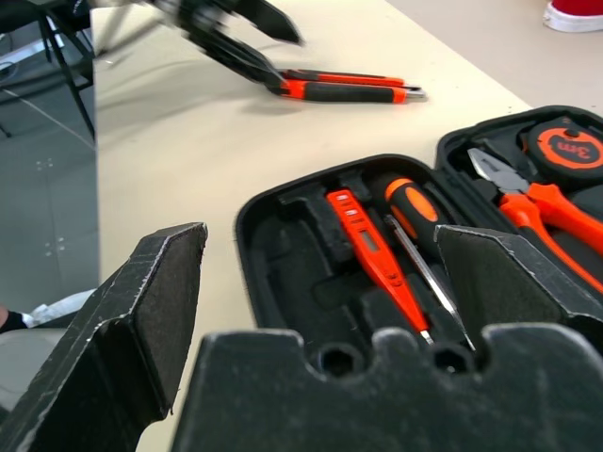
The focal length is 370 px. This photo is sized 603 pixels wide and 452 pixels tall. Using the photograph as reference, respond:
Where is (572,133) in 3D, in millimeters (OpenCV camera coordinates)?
(198, -65, 267)

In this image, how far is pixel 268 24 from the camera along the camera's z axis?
34.8cm

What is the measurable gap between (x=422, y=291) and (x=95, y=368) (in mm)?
179

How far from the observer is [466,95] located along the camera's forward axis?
35.0 centimetres

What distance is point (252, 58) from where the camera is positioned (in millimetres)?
336

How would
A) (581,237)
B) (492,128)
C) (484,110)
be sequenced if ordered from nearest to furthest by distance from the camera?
(581,237)
(492,128)
(484,110)

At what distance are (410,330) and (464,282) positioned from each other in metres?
0.108

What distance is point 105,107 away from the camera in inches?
14.54

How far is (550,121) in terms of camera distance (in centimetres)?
28.1

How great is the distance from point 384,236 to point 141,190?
0.622ft

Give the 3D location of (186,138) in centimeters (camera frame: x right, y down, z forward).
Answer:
(-9.8, -7.5, 32.9)

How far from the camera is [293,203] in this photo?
247 millimetres

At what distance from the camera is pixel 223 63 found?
1.120 ft

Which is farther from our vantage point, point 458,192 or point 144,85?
point 144,85

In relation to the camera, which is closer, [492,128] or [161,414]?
[161,414]

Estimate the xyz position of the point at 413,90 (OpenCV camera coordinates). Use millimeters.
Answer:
(110, -127, 355)

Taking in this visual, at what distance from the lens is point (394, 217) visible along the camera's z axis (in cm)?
24.5

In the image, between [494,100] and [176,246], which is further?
[494,100]

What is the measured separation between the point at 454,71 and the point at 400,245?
24.4 centimetres

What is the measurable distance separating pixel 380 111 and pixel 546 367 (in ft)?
1.056

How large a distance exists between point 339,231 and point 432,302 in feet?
0.224

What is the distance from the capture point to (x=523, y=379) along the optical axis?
0.147 ft

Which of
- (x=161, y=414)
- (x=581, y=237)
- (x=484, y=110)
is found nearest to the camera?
(x=161, y=414)
